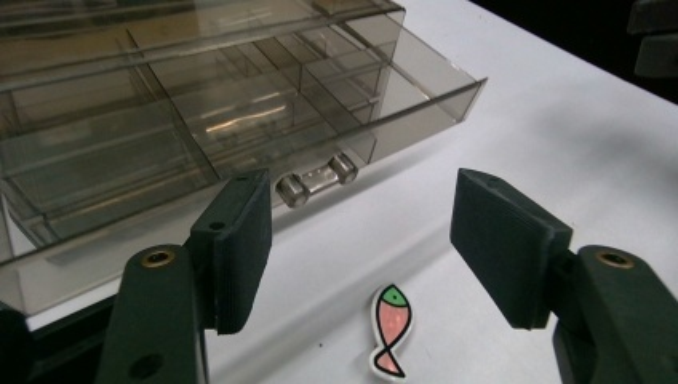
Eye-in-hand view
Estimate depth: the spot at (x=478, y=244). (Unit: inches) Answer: ~3.6 in
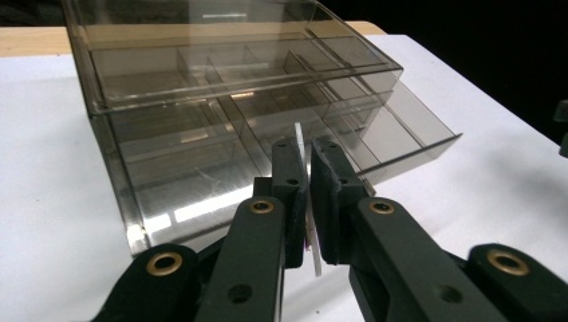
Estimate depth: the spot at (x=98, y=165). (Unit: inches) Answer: ~9.4 in
